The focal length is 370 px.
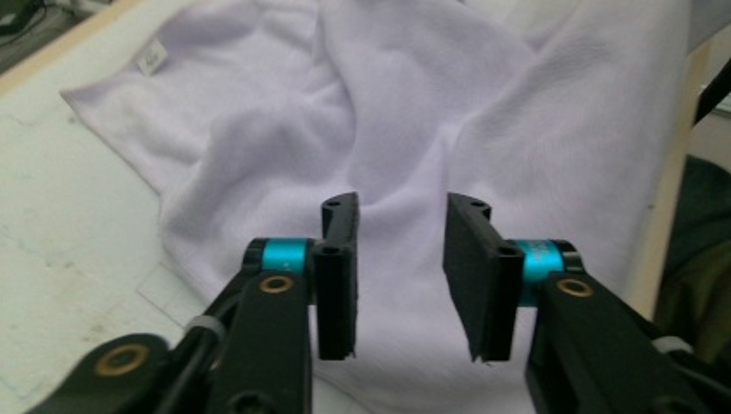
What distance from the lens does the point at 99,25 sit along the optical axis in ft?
1.299

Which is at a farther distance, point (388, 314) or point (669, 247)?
point (669, 247)

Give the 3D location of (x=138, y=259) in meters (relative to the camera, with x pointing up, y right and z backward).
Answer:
(-0.033, -0.138, -0.228)

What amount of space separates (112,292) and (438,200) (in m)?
0.201

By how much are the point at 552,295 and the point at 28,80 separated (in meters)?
0.465

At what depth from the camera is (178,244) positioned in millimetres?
229

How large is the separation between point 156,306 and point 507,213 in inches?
8.16

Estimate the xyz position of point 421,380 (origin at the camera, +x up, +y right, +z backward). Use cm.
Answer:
(-8.0, 2.6, -17.1)

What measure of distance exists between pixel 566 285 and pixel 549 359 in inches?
0.57

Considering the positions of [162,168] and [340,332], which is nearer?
[340,332]

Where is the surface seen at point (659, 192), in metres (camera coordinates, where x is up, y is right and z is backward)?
(0.008, 0.180, -0.226)

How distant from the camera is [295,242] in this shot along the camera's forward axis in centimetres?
8.6

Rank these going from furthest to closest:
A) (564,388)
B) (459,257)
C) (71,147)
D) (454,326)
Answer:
(71,147) > (454,326) > (459,257) > (564,388)

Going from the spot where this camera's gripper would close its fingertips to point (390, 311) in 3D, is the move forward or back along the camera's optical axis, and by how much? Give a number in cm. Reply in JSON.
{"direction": "forward", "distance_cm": 7.8}

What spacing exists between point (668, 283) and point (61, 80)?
1.784ft

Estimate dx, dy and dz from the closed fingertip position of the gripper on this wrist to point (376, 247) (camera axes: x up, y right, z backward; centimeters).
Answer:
(-1.7, -0.3, -10.4)

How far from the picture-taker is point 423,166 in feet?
0.805

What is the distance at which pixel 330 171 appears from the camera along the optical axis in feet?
0.814

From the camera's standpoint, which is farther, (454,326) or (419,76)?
(419,76)

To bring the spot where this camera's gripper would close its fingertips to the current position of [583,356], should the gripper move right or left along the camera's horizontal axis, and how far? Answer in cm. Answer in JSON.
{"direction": "right", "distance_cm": 2.2}

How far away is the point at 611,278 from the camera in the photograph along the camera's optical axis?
0.628ft

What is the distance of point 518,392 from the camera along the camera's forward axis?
6.66 inches

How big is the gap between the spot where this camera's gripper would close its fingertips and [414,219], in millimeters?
112

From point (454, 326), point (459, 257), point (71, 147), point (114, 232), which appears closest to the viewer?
point (459, 257)

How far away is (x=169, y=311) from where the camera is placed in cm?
20.8

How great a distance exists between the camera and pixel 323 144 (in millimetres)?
254

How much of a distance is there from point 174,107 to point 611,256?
317mm
